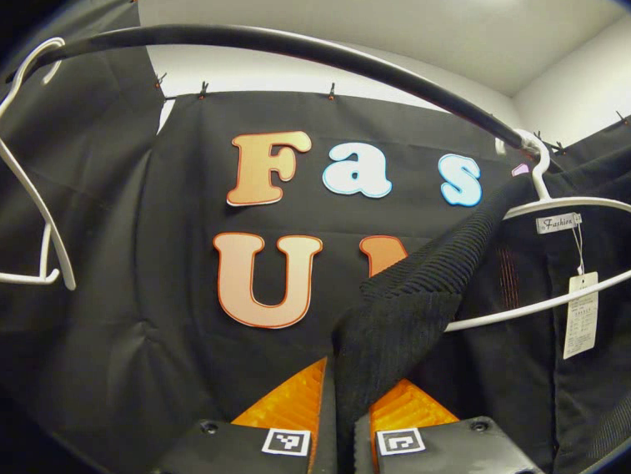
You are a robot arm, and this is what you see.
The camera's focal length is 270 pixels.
Does this frame include the black rail? (yes/no)
yes

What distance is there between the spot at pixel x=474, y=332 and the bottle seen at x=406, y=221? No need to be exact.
This photo doesn't show any bottle.

depth of the spot at pixel x=220, y=291
No need to be exact.
It's about 29 inches away.

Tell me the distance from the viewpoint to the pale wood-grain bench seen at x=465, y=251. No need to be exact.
I can't tell, because I don't see any pale wood-grain bench.

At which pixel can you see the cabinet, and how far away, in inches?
This photo doesn't show any cabinet.

So how far away from us is the black ribbed knit garment seen at x=413, y=306 in this picture? No need to be exact.
Roughly 4 inches from the viewpoint.

